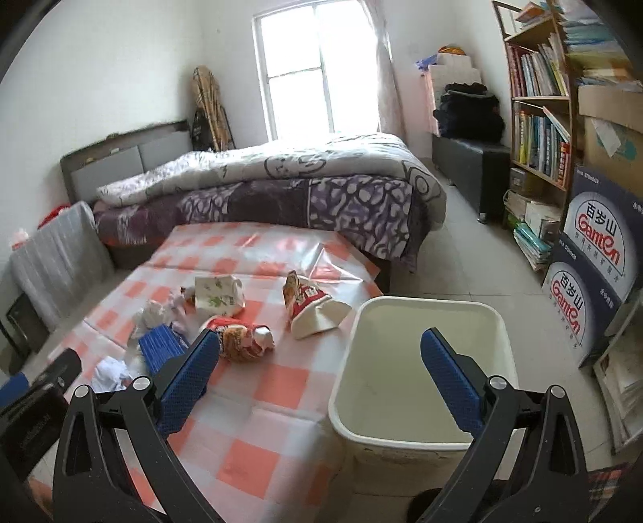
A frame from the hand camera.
**What's the depth to the spot at pixel (185, 160) (cm)? Number only.**
177.5

**I wonder if the spot at pixel (374, 231) is further away from the camera than the spot at pixel (180, 146).**
No

**Who's closer to the camera, the spot at pixel (241, 247) or the spot at pixel (346, 128)?**
spot at pixel (241, 247)

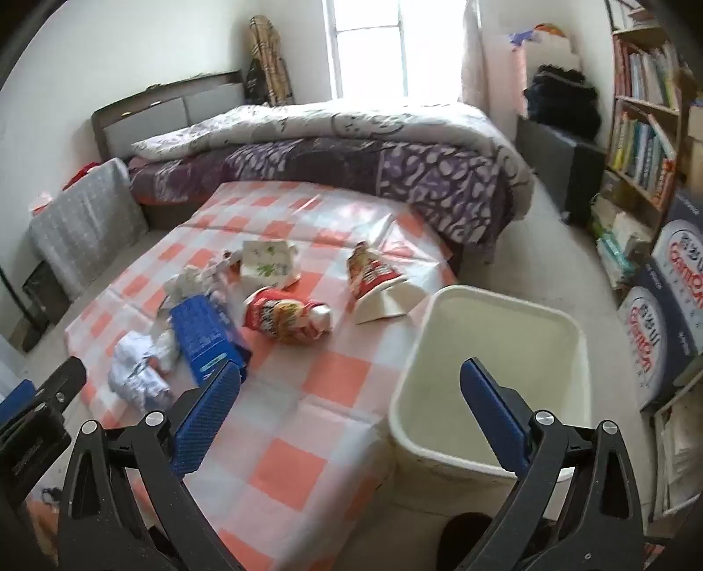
**What's the depth to the spot at pixel (245, 199) (cm)? Number only.**
63.8

**I wonder if the spot at pixel (422, 193) is further away from the camera than the spot at pixel (547, 136).**
No

**Who's closer to the camera, the spot at pixel (182, 370) or the spot at pixel (304, 444)?**
spot at pixel (304, 444)

